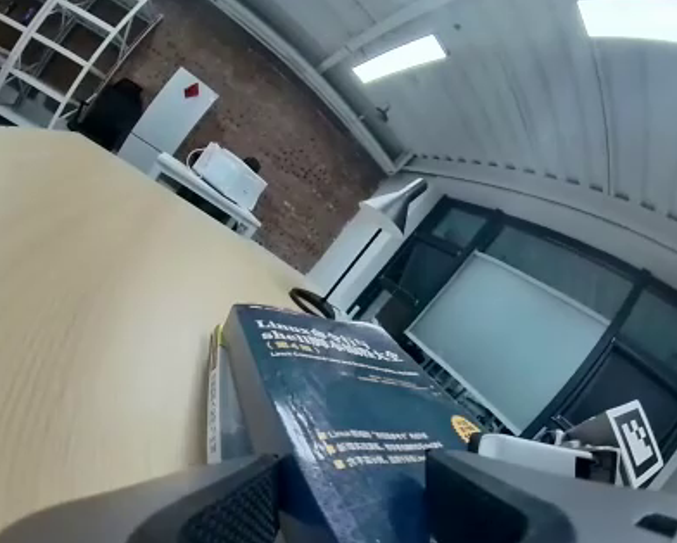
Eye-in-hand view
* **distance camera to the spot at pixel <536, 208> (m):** 2.28
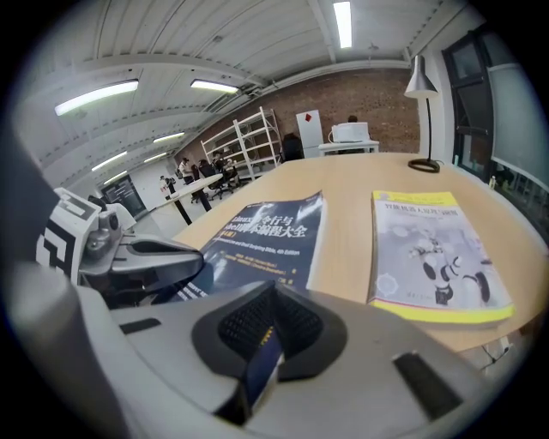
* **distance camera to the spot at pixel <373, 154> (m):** 0.63
